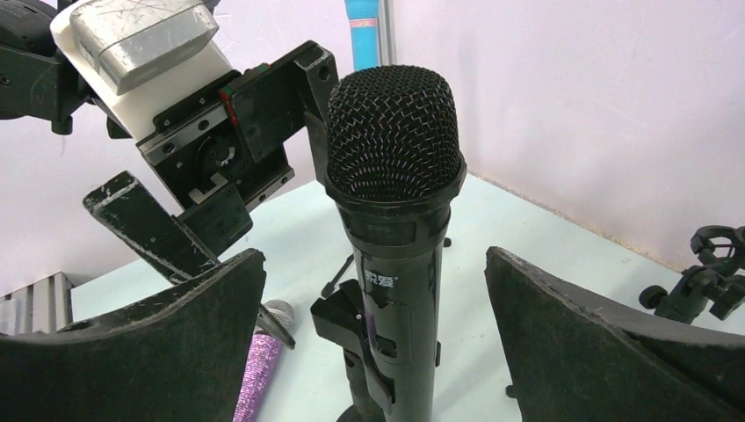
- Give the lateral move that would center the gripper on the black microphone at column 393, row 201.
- The arm's lateral step to align the jaws with the black microphone at column 393, row 201 is 0.6 centimetres right.
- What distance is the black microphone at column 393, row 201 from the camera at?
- From where the picture was taken, the black microphone at column 393, row 201 is about 11.5 centimetres away.
